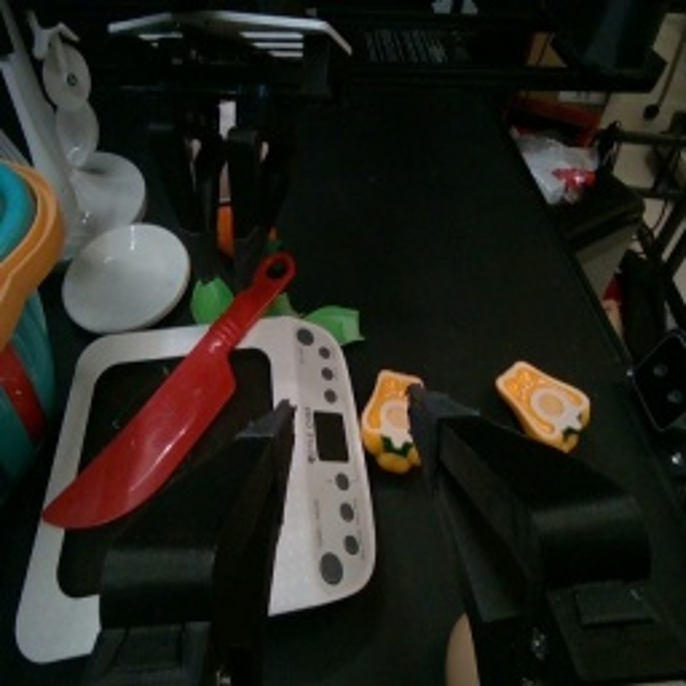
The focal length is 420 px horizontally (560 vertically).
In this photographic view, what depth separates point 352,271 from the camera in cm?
43.7

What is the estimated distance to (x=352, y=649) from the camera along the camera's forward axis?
26.1 cm

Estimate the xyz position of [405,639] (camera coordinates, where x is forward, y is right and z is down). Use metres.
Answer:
(0.266, 0.039, 0.140)

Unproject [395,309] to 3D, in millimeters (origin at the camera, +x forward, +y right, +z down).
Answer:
(415, 50, -27)

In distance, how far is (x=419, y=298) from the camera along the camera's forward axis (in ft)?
1.390

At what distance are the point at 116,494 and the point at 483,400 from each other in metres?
0.290

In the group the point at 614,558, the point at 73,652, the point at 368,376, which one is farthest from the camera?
the point at 368,376

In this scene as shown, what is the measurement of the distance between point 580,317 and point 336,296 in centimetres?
24.9

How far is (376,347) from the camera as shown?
15.28 inches

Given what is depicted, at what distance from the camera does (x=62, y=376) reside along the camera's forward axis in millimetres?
348

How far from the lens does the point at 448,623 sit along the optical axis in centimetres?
27.2

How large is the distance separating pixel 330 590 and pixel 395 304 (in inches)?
9.11

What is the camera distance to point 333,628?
0.266 metres

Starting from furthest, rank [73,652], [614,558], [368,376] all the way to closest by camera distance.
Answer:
[368,376], [73,652], [614,558]

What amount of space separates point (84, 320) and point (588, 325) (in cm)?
47.8

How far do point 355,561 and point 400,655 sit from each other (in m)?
0.056

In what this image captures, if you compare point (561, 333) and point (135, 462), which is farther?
point (561, 333)

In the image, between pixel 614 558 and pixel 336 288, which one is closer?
pixel 614 558

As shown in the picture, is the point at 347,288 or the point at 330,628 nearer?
the point at 330,628

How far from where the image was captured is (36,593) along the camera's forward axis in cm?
24.7

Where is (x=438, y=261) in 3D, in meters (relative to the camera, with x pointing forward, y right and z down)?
(0.454, 0.101, -0.069)

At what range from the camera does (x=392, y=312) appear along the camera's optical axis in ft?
1.353

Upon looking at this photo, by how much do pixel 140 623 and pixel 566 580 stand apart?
72 millimetres
